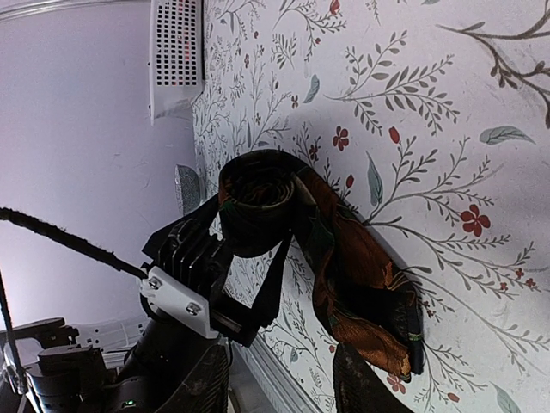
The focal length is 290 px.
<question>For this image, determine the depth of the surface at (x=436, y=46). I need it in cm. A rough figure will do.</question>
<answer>Looks like 11 cm.</answer>
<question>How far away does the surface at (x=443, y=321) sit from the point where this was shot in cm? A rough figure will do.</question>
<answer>Depth: 13 cm.</answer>
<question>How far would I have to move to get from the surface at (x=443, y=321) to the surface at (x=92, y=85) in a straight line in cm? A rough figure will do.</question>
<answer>Looks like 83 cm.</answer>
